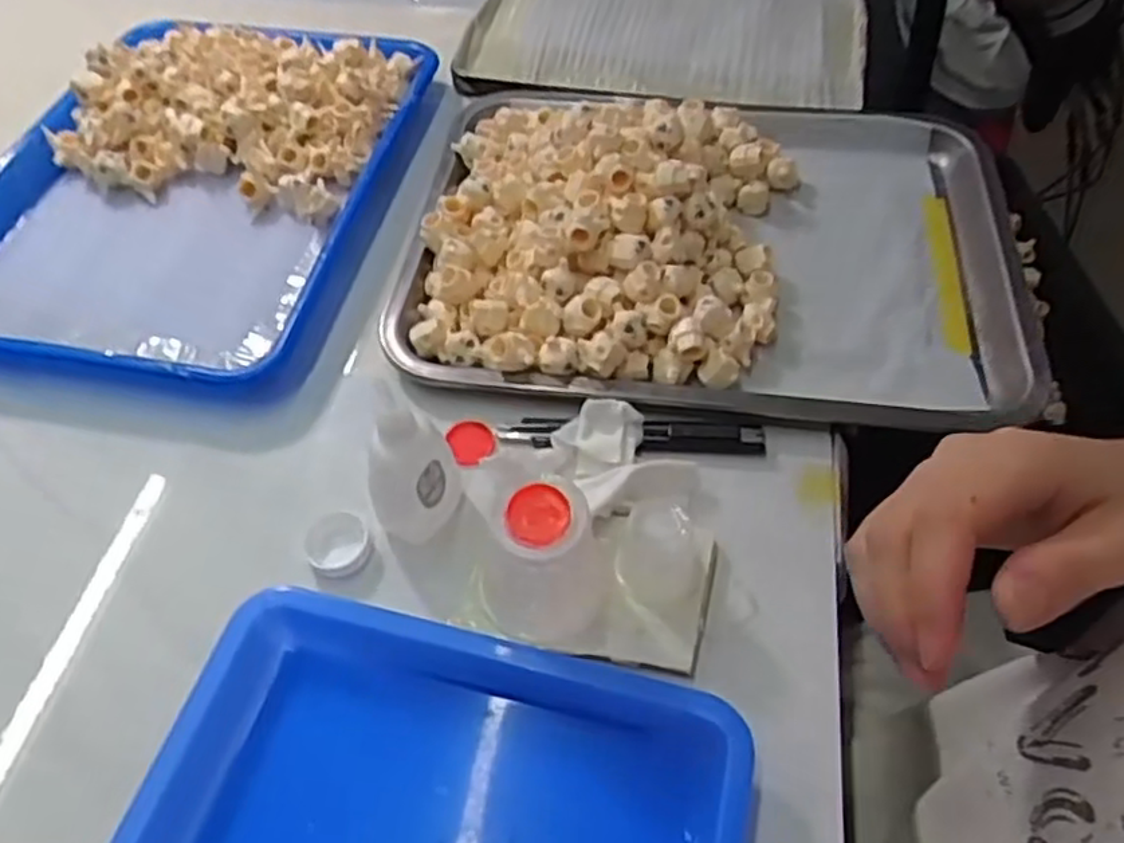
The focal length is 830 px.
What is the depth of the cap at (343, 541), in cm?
38.9
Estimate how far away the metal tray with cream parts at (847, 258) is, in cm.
48.8
